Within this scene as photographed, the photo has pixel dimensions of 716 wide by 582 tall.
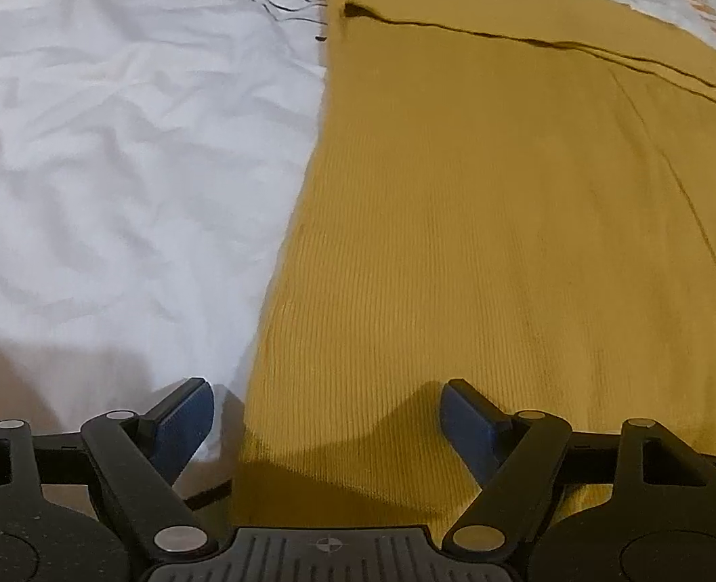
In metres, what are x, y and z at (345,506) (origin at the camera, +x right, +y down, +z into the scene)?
(-0.003, 0.058, 0.127)

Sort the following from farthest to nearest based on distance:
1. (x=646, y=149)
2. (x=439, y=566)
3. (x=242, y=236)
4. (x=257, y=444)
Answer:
(x=646, y=149) > (x=242, y=236) > (x=257, y=444) > (x=439, y=566)

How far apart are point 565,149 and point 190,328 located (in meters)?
0.198

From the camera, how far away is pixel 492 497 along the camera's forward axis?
7.4cm

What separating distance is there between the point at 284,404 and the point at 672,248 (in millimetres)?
189

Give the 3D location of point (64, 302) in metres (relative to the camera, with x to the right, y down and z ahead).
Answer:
(-0.101, 0.005, 0.154)

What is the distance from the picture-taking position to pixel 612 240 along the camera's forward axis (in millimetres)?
202

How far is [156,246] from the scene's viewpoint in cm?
17.3

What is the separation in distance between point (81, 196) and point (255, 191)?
74 mm

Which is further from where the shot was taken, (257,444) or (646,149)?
(646,149)

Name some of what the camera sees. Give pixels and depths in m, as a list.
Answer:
- mustard-yellow ribbed garment [538, 202]: 0.208 m
- bed sheet [77, 148]: 0.199 m

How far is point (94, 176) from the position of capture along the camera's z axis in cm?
19.1

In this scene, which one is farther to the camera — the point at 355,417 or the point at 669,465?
the point at 355,417

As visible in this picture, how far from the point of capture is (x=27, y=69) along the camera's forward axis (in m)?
0.231

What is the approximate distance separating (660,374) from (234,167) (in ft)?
0.618

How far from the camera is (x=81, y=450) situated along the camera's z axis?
8.3cm

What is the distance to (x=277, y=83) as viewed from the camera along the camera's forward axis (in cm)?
24.0

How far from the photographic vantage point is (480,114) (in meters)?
0.243
